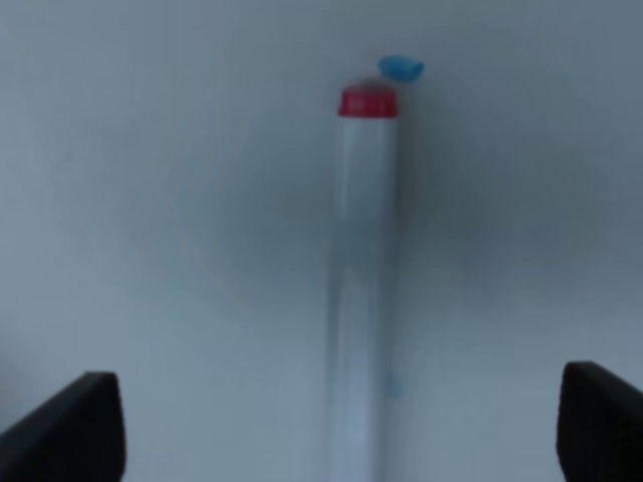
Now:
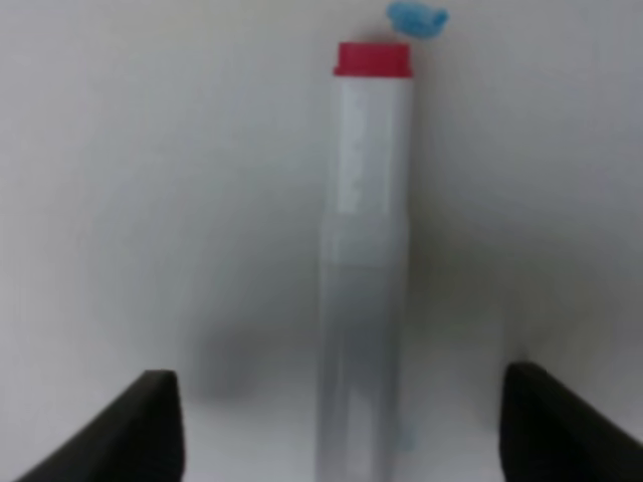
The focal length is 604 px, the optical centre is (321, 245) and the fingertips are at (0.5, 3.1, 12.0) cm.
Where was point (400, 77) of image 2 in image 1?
[388, 117]
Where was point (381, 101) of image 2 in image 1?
[374, 134]
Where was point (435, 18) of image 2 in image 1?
[415, 67]
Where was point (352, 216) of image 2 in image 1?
[351, 219]
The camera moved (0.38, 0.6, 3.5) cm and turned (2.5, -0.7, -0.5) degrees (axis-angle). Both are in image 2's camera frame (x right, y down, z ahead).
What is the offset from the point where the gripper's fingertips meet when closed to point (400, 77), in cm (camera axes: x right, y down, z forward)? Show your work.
In image 1: (388, 117)
Lens distortion: small
Corrected for the turn = (388, 117) rotated by (-2.5, 0.7, 0.5) degrees = (396, 145)
Parallax in y = 145 - 77 = 68 px
Pixels from centre = 145 - 245 = -100 px
Depth = (focal length * move down - pixels from centre * move ahead) / parallax = (604 * 0.6 - (-100) * 3.5) / 68 = (362.4 - (-350)) / 68 = 712.4 / 68 = 10.5 cm
Right of the camera = (x - centre x) * depth / focal length = (400 - 321) * 10.5 / 604 = 1.4 cm
Down from the camera = (y - centre y) * depth / focal length = (77 - 245) * 10.5 / 604 = -2.9 cm
From the fingertips = (right, down, depth) - fingertips = (1.4, -2.9, 10.5) - (0.5, 3.1, 12.0) = (0.9, -6.0, -1.5) cm
If I closed now, would that point be between the fingertips? no
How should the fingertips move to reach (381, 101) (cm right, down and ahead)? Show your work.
In image 1: (374, 134)
Lens distortion: small
Corrected for the turn = (374, 134) rotated by (-2.5, 0.7, 0.5) degrees = (382, 161)
Parallax in y = 161 - 101 = 60 px
Pixels from centre = 161 - 245 = -84 px
Depth = (focal length * move down - pixels from centre * move ahead) / parallax = (604 * 0.6 - (-84) * 3.5) / 60 = (362.4 - (-294)) / 60 = 656.4 / 60 = 10.9 cm
Right of the camera = (x - centre x) * depth / focal length = (381 - 321) * 10.9 / 604 = 1.1 cm
Down from the camera = (y - centre y) * depth / focal length = (101 - 245) * 10.9 / 604 = -2.6 cm
From the fingertips = (right, down, depth) - fingertips = (1.1, -2.6, 10.9) - (0.5, 3.1, 12.0) = (0.6, -5.7, -1.1) cm
If I closed now, would that point be between the fingertips? no
